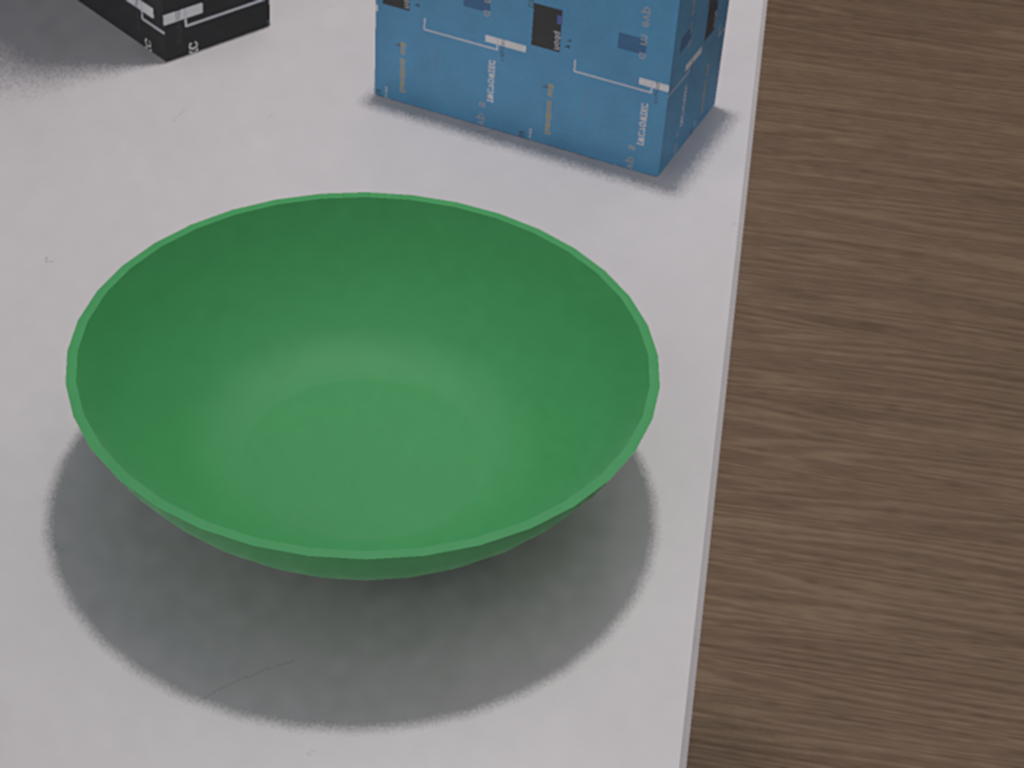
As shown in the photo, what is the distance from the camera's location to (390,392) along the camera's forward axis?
1.988 feet

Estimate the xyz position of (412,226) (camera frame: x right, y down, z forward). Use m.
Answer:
(-0.033, -0.052, 0.623)

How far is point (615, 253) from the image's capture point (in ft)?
2.235

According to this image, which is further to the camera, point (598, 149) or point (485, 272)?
point (598, 149)

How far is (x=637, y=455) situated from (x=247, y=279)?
0.138 metres

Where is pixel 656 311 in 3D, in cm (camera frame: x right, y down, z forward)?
(5.0, -2.5, 65.5)

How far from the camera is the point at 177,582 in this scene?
0.540 meters

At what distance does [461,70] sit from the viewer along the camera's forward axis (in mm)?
733

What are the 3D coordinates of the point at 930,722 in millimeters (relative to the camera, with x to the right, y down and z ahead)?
(365, 296, 1651)

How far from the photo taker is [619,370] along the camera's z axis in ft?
1.886

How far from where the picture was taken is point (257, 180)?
2.314 feet

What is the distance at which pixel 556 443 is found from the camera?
57.8cm

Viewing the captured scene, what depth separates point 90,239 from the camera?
67.0cm

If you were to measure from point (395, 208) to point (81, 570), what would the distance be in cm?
16.1

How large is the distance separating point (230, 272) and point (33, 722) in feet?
0.562

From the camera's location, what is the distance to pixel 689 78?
0.719 meters

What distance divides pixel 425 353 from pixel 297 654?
0.132 m

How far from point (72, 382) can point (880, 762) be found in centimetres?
120.5

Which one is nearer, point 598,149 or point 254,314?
point 254,314

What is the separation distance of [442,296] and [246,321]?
0.064m
